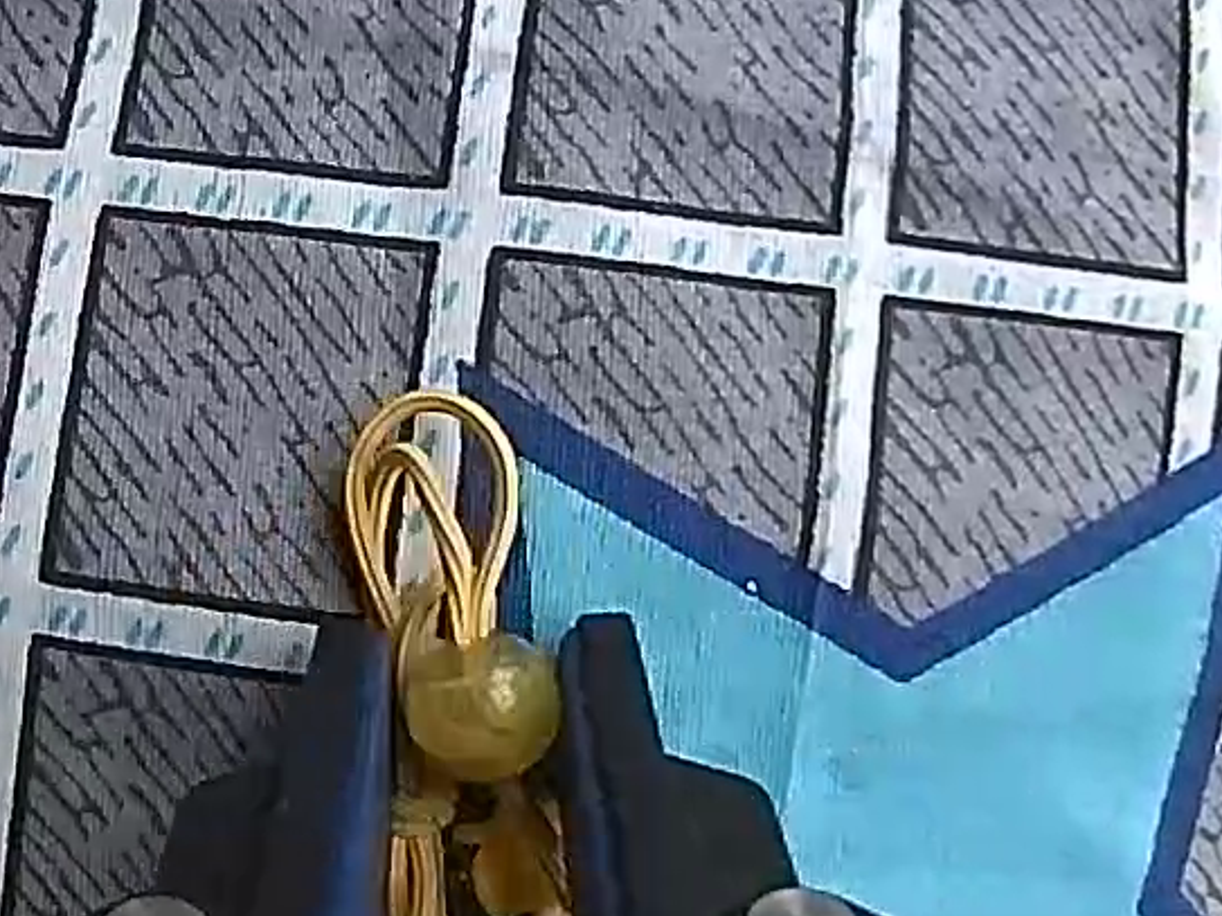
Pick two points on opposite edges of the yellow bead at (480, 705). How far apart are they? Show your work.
Actual size ≈ 1.2 cm
Edge pixels: (480, 644), (480, 782)
Apparent size = 782 - 644 = 138 px
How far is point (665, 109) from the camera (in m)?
0.12
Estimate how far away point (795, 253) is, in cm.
11.9
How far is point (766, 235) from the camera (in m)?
0.12
